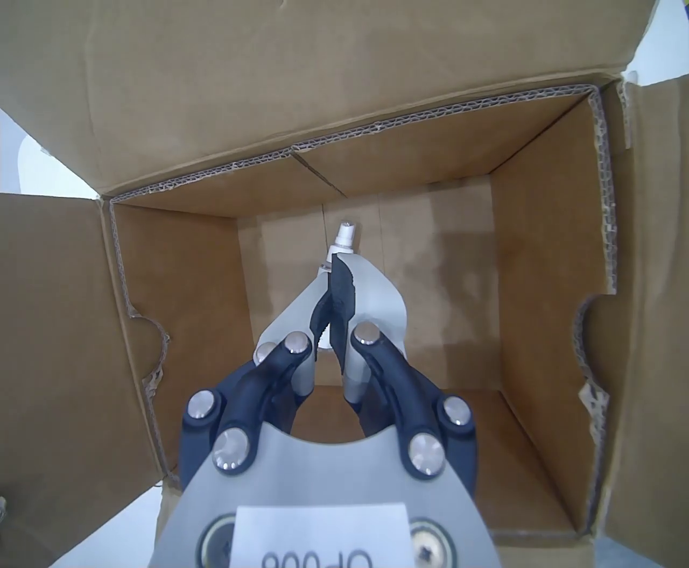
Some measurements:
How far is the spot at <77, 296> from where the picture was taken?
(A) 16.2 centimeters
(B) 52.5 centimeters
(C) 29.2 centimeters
A
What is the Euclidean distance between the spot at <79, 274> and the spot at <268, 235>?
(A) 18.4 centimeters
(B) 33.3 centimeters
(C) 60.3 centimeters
A
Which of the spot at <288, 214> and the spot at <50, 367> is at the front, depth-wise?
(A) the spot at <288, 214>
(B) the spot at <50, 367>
B
